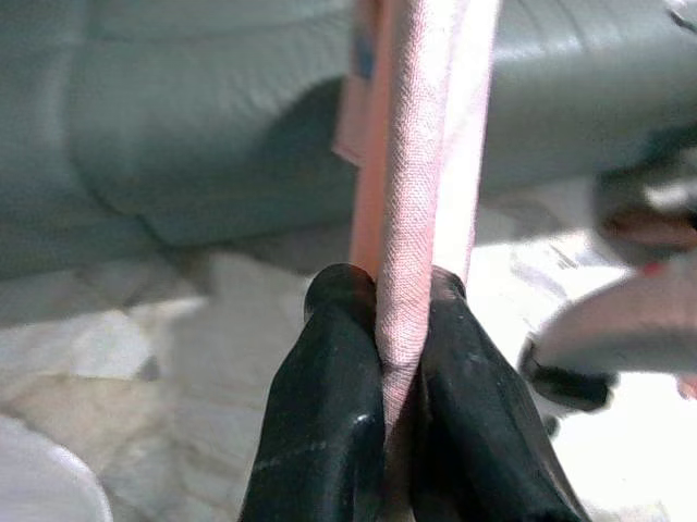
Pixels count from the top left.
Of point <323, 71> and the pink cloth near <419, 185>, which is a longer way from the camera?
My answer is point <323, 71>.
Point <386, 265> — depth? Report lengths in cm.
Estimated at 6.4cm.
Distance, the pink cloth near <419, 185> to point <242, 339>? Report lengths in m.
They're about 0.851m apart.
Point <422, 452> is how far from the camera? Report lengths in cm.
Its depth is about 6.1cm.
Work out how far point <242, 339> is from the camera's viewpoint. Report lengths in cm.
I'd estimate 86.5cm.
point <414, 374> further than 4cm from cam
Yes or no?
Yes.
